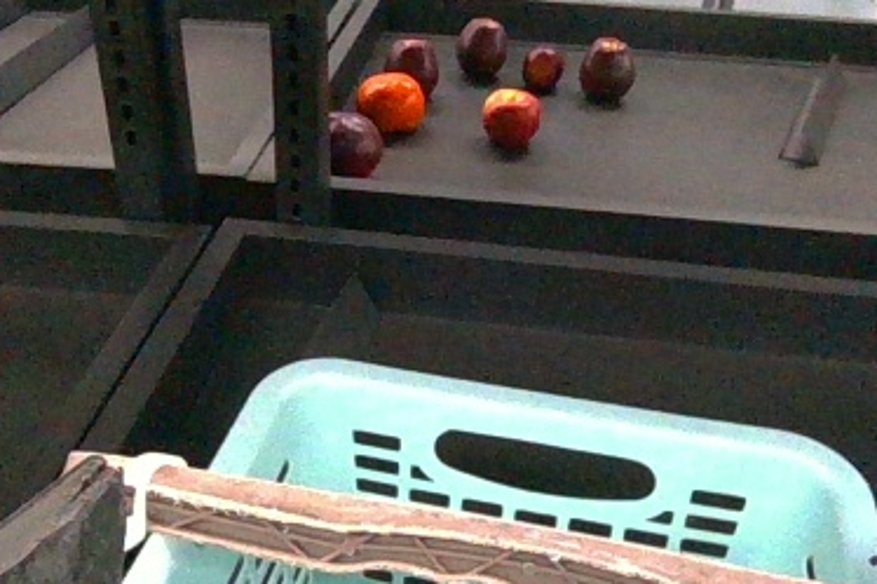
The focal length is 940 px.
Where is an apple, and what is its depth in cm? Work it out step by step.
Location: (512, 120)
Opposite edges: (512, 90), (512, 153)
Apparent size = 153 - 90 = 63 px
True size ≈ 8.1 cm
Distance from the camera = focal length · true size / apparent size = 940 · 8.1 / 63 = 120.9 cm
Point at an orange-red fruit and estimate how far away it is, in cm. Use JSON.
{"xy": [390, 102], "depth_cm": 121.2}
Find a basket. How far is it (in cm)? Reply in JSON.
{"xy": [606, 420], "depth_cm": 43.5}
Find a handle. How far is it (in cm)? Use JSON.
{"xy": [535, 566], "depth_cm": 25.9}
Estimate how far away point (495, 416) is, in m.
0.45
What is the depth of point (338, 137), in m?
1.06
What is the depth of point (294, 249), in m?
0.84
